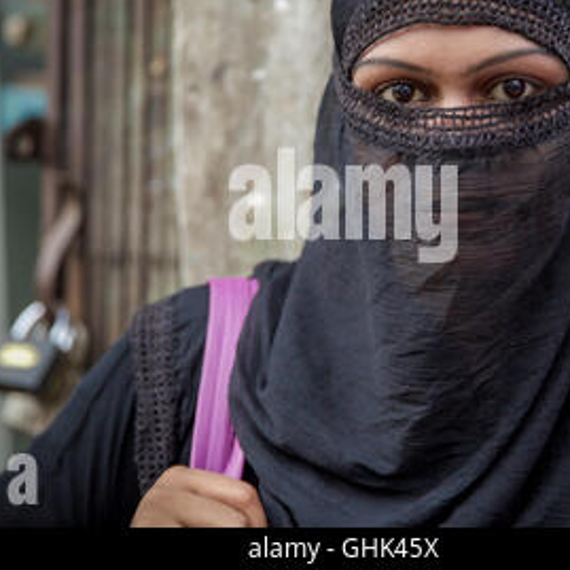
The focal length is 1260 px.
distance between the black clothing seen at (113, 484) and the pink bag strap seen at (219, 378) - 0.09 m.
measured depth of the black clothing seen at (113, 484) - 0.72 m.
